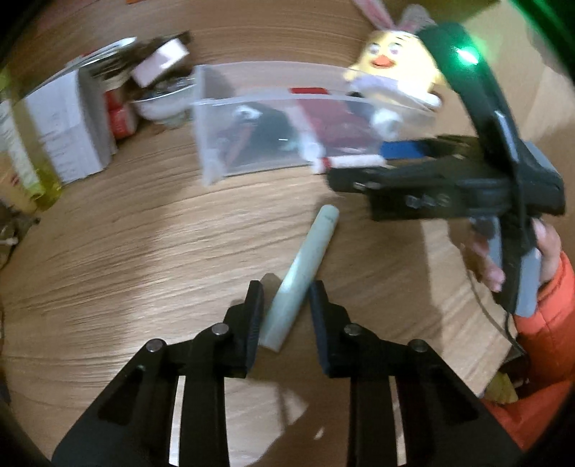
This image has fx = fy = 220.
(1) Between the spot at (414, 327) and the spot at (286, 101), how far is it (cm)?
Solution: 18.5
(2) Need to know the nearer one: the spot at (228, 202) or the spot at (240, 66).
Solution: spot at (228, 202)
(3) So how far away from us is the spot at (286, 101) in this picture (cm)?
Solution: 14.3
(4) Between the spot at (281, 289) and the spot at (240, 66), what's the distance (cm)?
Solution: 27.4
